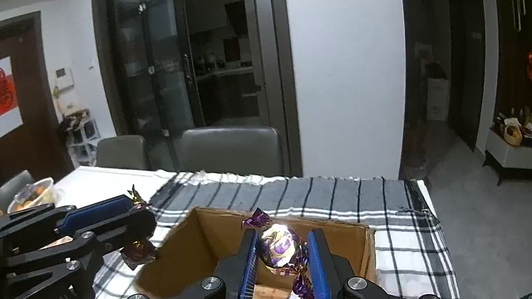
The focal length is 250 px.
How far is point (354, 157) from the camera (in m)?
1.422
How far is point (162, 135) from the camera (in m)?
1.840
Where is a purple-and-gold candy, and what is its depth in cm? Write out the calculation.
Position in the image: (282, 250)
Edges: (270, 270), (301, 239)
Size in pixels = sqrt((301 - 270)^2 + (270 - 239)^2) = 44 px
Actual size: about 2.1 cm
Distance from the camera = focal length * actual size / size in pixels = 250 * 2.1 / 44 = 11.9 cm
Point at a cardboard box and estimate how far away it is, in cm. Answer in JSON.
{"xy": [208, 236], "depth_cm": 34.1}
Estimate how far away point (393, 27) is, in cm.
101.4
